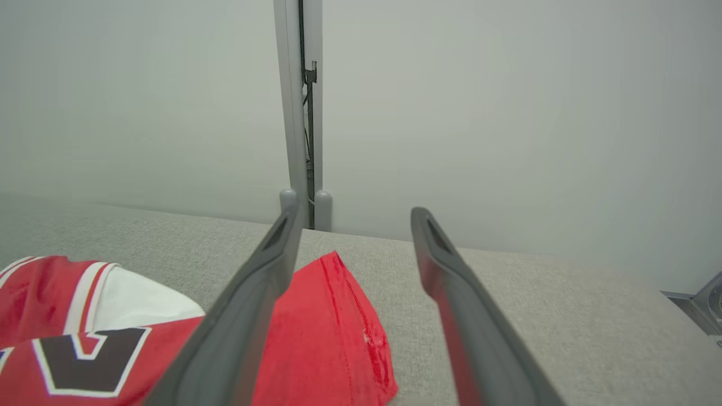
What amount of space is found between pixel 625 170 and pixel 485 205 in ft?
0.871

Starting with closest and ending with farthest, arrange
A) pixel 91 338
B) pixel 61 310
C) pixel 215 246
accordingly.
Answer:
pixel 91 338 → pixel 61 310 → pixel 215 246

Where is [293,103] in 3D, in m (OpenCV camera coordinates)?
(-0.124, -0.178, 0.513)

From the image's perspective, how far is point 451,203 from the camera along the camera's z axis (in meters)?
0.599

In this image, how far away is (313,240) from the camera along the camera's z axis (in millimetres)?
325

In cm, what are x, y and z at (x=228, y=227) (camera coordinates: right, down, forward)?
(-16.1, 3.5, 33.7)

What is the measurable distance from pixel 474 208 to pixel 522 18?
35.0cm

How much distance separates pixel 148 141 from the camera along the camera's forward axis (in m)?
0.575

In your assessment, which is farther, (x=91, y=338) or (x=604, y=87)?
(x=604, y=87)

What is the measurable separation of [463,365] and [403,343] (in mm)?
169

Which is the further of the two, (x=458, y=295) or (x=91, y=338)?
(x=91, y=338)

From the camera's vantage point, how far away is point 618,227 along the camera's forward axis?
58.8 cm

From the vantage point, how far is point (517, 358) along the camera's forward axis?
56 millimetres

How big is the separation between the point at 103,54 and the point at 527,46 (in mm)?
738

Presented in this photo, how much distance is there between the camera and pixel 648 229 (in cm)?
58.2

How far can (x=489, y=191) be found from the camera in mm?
573

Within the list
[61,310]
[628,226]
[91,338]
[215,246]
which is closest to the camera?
[91,338]

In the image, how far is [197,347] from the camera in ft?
0.186

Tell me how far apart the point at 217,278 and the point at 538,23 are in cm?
54.7

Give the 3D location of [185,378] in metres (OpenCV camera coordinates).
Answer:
(-0.034, 0.035, 0.051)

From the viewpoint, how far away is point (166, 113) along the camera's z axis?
537 millimetres

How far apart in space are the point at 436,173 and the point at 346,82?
0.248 m

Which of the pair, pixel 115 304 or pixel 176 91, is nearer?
pixel 115 304
